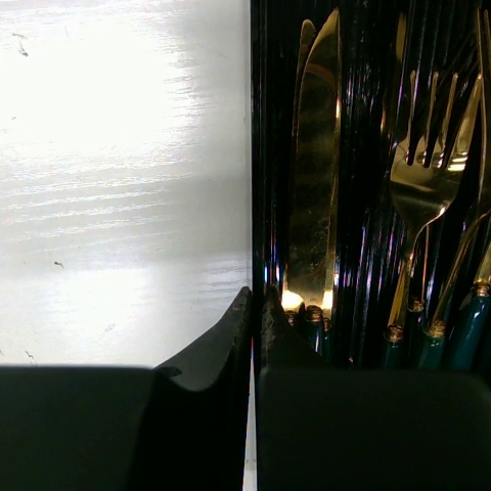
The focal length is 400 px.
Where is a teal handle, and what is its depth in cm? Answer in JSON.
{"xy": [464, 338], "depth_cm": 16.9}
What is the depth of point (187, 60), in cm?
14.0
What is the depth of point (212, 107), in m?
0.147
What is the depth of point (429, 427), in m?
0.030
